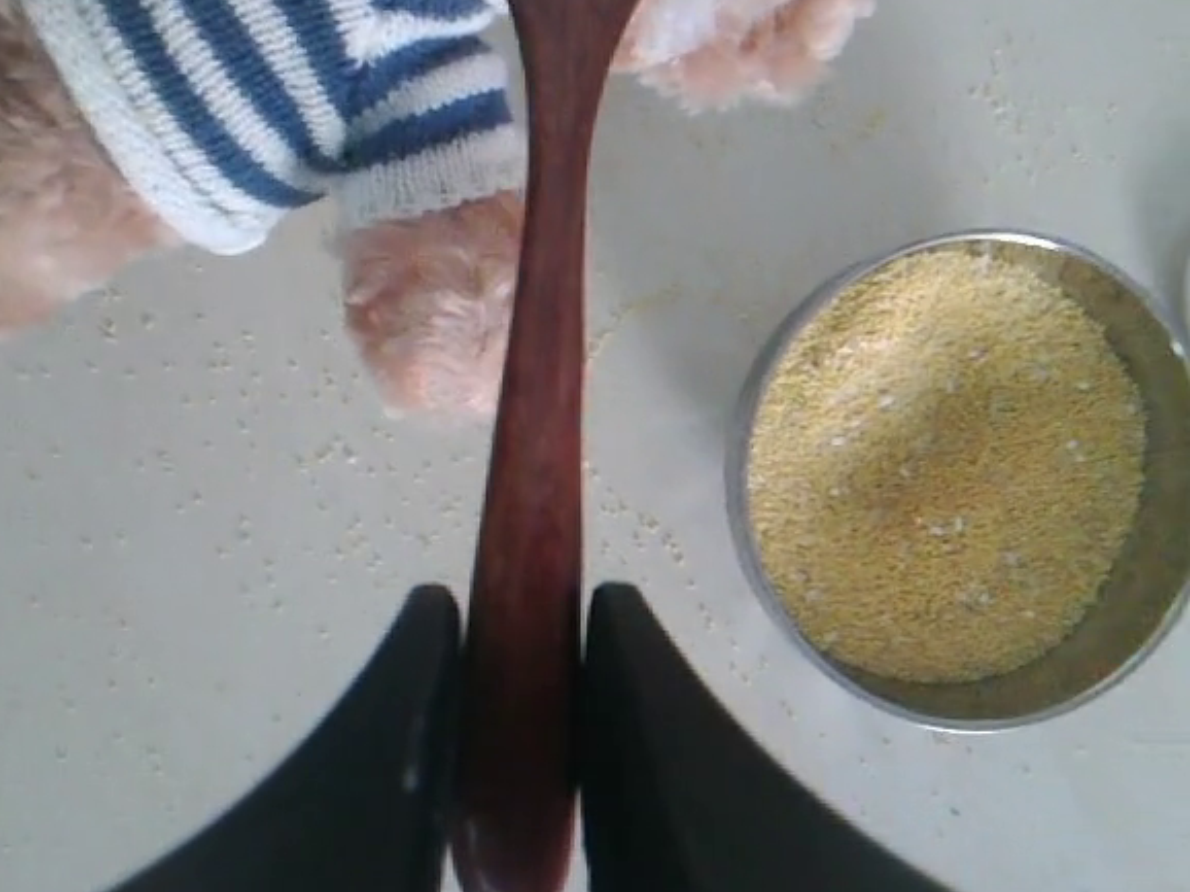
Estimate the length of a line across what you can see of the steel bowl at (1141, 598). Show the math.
Physical size ≈ 13.9 cm
Edge pixels: (958, 233), (958, 730)
Size in the image = 730 - 233 = 497 px
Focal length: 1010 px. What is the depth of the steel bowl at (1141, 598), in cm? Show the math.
Depth = focal length * physical size / size in the image = 1010 * 13.9 / 497 = 28.2 cm
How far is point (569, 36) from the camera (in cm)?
12.4
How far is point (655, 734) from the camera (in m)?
0.085
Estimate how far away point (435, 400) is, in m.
0.204
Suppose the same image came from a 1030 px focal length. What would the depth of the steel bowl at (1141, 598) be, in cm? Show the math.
Depth = focal length * physical size / size in the image = 1030 * 13.9 / 497 = 28.8 cm
